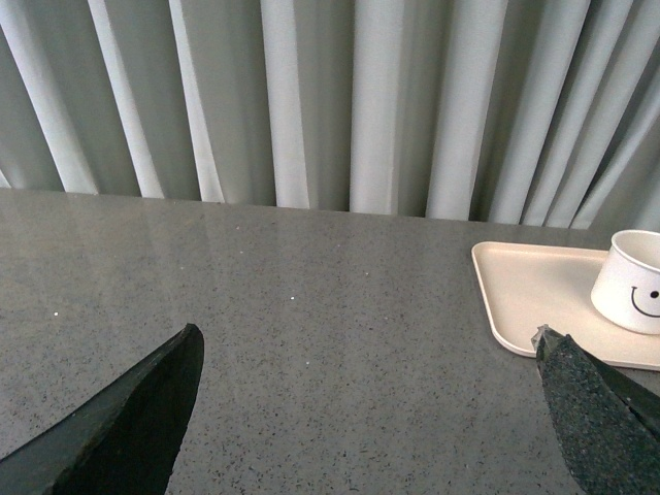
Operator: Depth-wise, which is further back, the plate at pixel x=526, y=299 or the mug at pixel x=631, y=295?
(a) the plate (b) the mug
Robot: a
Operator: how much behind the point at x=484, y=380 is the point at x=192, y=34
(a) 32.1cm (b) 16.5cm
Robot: b
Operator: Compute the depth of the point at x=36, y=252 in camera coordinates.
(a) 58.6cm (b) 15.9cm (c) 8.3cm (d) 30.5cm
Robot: a
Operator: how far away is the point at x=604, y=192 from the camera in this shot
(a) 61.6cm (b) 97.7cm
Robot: a
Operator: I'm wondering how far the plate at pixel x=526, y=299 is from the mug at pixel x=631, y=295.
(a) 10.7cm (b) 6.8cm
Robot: a
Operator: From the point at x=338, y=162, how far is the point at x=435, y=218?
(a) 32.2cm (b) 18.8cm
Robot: b
